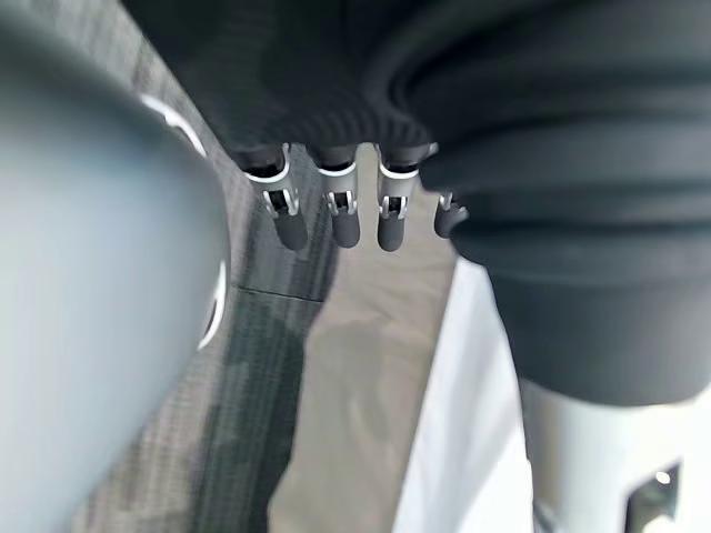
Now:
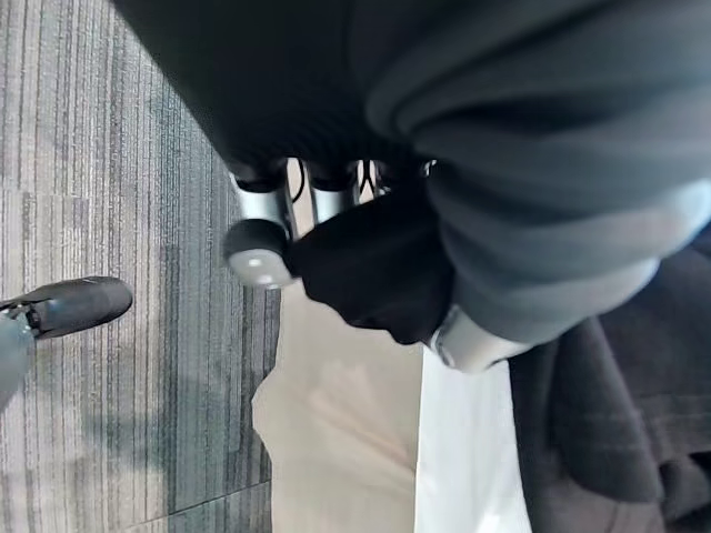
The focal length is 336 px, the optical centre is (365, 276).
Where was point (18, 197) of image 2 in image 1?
hidden
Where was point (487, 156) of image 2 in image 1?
on the gripper
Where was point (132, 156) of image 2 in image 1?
hidden
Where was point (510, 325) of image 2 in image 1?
on the gripper
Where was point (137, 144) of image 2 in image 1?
hidden
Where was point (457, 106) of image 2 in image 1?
on the gripper
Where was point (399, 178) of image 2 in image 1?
on the gripper
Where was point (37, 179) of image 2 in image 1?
hidden
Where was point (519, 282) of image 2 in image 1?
on the gripper
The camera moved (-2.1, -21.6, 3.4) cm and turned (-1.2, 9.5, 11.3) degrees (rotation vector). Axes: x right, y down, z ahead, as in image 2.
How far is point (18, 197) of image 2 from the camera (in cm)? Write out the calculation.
In image 1: hidden, so can't triangulate
Depth by eye ≈ 45.5 cm
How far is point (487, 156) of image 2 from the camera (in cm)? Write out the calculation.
In image 1: it moves with the camera, so can't triangulate
Depth by eye ≈ 5.7 cm
